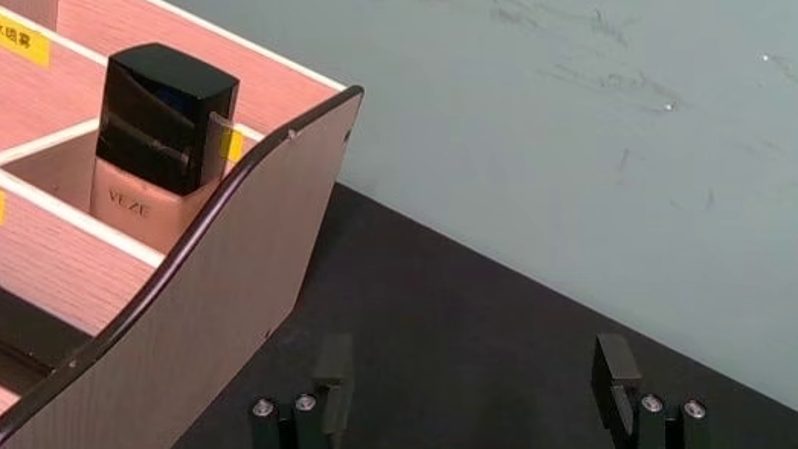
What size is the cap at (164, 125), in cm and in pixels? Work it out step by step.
Physical size ≈ 4.8 cm
Edge pixels: (154, 184), (177, 50)
Apparent size = √((177 − 154)² + (184 − 50)²) = 136 px
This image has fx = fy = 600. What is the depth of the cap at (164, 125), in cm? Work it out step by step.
Distance = focal length × physical size / apparent size = 600 × 4.8 / 136 = 21.2 cm
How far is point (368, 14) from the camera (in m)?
0.427
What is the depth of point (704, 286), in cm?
42.4
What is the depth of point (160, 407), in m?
0.212
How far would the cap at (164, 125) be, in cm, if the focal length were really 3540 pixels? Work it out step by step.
Distance = focal length × physical size / apparent size = 3540 × 4.8 / 136 = 124.9 cm
